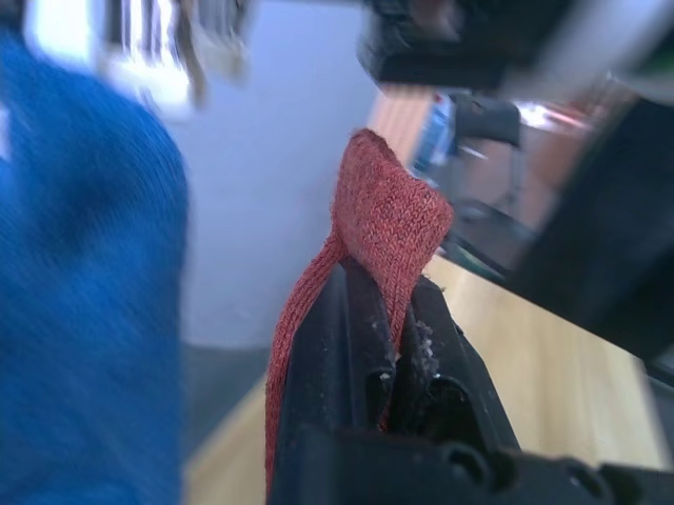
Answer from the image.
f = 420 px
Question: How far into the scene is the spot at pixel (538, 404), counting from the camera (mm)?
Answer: 350 millimetres

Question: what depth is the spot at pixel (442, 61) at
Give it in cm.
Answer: 11.6 centimetres

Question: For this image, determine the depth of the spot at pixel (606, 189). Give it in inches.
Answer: 31.9 inches

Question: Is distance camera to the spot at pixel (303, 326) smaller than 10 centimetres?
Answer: yep

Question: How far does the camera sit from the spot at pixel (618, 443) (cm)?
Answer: 32.2 centimetres

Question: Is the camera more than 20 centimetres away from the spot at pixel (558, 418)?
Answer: yep

